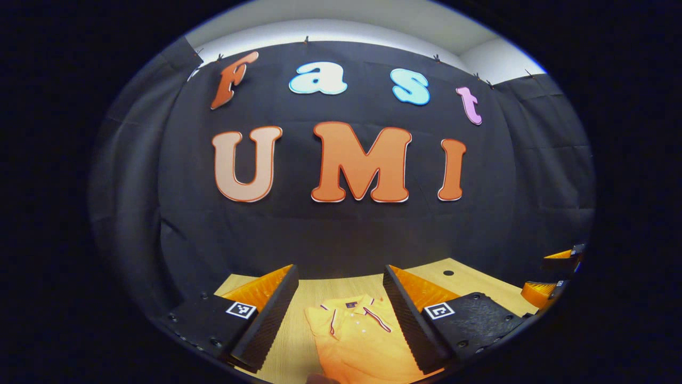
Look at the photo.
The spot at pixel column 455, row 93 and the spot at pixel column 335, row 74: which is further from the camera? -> the spot at pixel column 455, row 93
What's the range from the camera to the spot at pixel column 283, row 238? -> 60.5 cm
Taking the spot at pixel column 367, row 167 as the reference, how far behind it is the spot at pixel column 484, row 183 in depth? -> 14.3 cm
